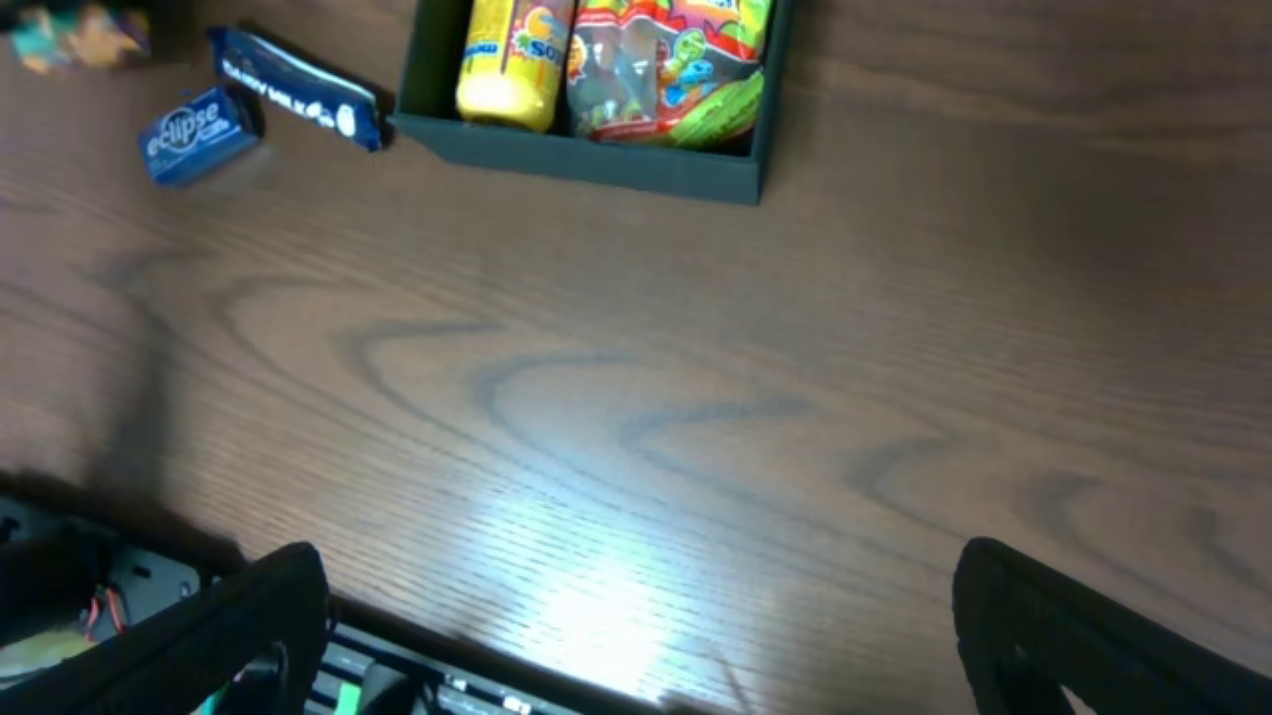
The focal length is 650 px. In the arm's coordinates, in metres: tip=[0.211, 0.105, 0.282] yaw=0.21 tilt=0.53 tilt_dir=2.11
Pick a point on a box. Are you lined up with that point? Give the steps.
Box: at (700, 175)
Spot straight below the gripper: (722, 447)
Error right in the picture ≈ -0.010 m
Error up in the picture ≈ 0.149 m
Picture right, in the arm's axes = (cos(yaw), sin(yaw)) = (cos(0.21), sin(0.21)) = (0.978, 0.208)
Picture up, in the arm's axes = (-sin(yaw), cos(yaw)) = (-0.208, 0.978)
Move = error right × picture right + error up × picture up = -0.010 × (0.978, 0.208) + 0.149 × (-0.208, 0.978) = (-0.041, 0.144) m
New position = tip + move = (0.211, 0.105) + (-0.041, 0.144) = (0.170, 0.249) m
Length of the move = √((-0.041)² + 0.144²) = 0.150 m
Lined up (within 0.02 m)? 0.150 ≥ 0.02, so no
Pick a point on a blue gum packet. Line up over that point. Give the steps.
Blue gum packet: at (299, 86)
Spot straight below the gripper: (722, 447)
Error right in the picture ≈ -0.269 m
Error up in the picture ≈ 0.227 m
Picture right, in the arm's axes = (cos(yaw), sin(yaw)) = (cos(0.21), sin(0.21)) = (0.978, 0.208)
Picture up, in the arm's axes = (-sin(yaw), cos(yaw)) = (-0.208, 0.978)
Move = error right × picture right + error up × picture up = -0.269 × (0.978, 0.208) + 0.227 × (-0.208, 0.978) = (-0.310, 0.166) m
New position = tip + move = (0.211, 0.105) + (-0.310, 0.166) = (-0.099, 0.271) m
Length of the move = √((-0.310)² + 0.166²) = 0.352 m
Lined up before the move (within 0.02 m)? 0.352 ≥ 0.02, so no
